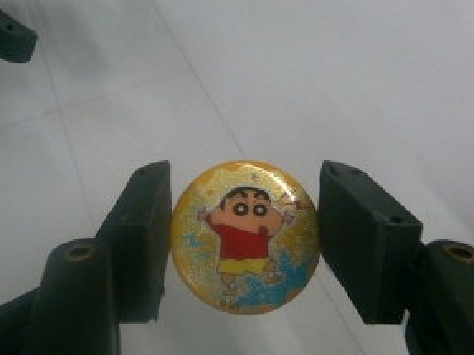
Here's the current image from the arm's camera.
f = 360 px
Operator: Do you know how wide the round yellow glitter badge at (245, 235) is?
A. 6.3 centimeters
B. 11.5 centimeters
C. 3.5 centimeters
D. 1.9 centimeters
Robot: C. 3.5 centimeters
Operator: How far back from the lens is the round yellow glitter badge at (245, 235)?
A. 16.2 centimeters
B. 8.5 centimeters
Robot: B. 8.5 centimeters
